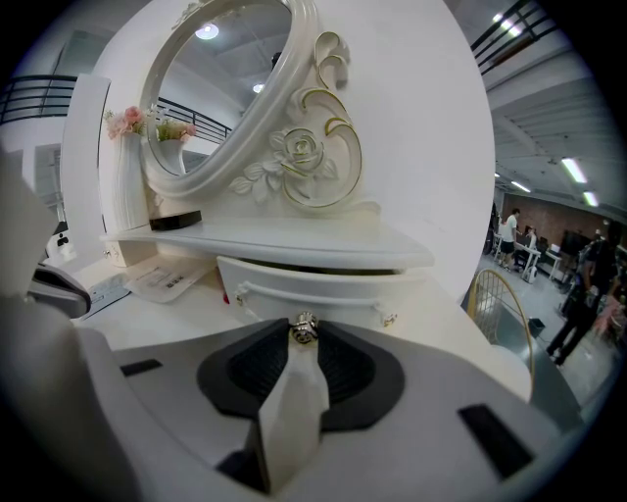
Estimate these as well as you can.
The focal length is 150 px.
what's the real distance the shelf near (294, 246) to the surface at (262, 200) About 6.4 inches apart.
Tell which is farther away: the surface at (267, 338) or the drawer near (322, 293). The more distant is the drawer near (322, 293).
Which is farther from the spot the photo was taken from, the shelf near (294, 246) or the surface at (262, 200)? My answer is the surface at (262, 200).
